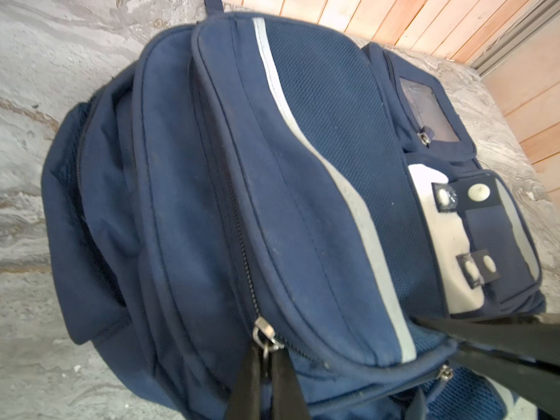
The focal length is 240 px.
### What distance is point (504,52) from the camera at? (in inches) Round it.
24 in

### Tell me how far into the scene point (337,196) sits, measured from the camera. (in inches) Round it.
5 in

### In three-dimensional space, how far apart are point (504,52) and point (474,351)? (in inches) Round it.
30 in

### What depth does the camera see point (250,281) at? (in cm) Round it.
10 cm

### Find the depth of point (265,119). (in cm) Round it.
13 cm

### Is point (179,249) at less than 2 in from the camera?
nope

